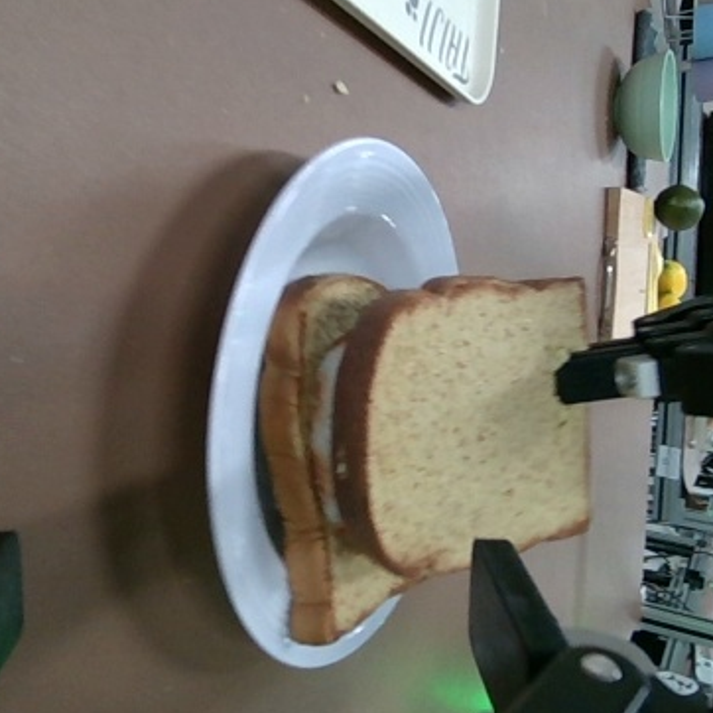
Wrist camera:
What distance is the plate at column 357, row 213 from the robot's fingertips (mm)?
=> 190 mm
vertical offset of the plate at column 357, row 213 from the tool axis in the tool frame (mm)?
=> up 81 mm
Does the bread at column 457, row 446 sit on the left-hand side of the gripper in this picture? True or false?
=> false
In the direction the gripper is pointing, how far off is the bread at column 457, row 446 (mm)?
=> 136 mm
